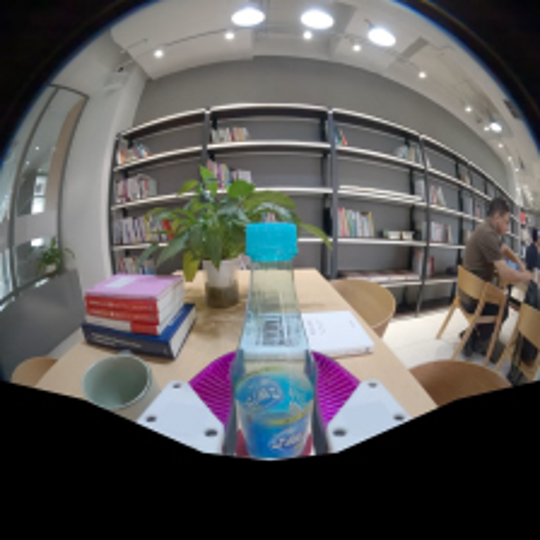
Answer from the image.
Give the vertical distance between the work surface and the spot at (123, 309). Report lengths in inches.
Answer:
3.6 in.
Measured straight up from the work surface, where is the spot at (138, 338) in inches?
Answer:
1.6 in.
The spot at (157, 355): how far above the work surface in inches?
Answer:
0.0 in.
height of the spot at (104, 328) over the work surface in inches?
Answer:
2.0 in.
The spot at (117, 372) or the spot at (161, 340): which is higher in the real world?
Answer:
The spot at (117, 372).
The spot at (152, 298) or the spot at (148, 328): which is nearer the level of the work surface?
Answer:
The spot at (148, 328).
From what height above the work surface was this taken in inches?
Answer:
9.2 in.
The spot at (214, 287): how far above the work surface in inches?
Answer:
2.2 in.
